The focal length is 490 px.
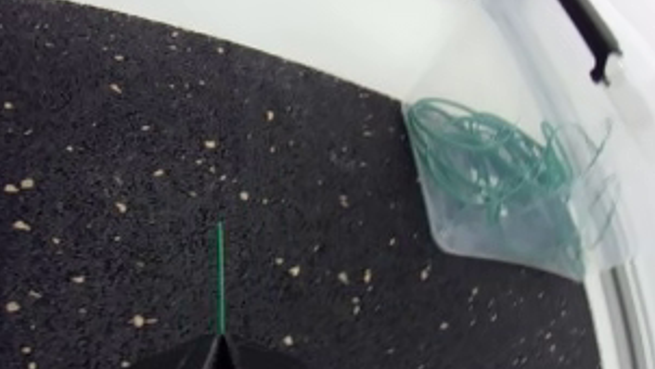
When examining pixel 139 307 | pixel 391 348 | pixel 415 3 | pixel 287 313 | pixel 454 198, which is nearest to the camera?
pixel 139 307

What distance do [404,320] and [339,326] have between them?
0.050 m

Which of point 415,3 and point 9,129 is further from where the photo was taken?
point 415,3

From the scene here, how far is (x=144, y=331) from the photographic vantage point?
20.1cm

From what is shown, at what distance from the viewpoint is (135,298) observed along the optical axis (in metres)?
0.206

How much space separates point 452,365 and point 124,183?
0.226 metres

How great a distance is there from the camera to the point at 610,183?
26.2 centimetres

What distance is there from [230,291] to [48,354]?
94mm

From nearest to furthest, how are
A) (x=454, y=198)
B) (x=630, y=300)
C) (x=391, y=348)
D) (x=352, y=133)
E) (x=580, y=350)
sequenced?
(x=391, y=348) < (x=454, y=198) < (x=352, y=133) < (x=580, y=350) < (x=630, y=300)

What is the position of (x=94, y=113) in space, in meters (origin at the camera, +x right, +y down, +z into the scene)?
(-0.124, -0.040, 0.243)

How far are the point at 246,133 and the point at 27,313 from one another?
0.167 meters

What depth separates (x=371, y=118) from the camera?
0.375 metres

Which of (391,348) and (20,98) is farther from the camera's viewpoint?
(391,348)

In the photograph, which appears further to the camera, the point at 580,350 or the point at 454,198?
the point at 580,350

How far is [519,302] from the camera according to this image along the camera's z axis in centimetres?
37.1

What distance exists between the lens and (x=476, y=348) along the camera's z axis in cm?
31.6

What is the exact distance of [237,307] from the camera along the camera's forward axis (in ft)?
0.767

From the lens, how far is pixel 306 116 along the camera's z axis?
33.4cm

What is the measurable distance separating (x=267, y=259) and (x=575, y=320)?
1.065 ft

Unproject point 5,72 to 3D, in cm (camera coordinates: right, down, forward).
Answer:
(-17.3, -6.5, 22.4)

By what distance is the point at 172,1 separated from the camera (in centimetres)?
33.5

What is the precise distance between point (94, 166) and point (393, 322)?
191 millimetres

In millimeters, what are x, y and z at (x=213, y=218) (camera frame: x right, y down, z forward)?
(-59, 17, 252)
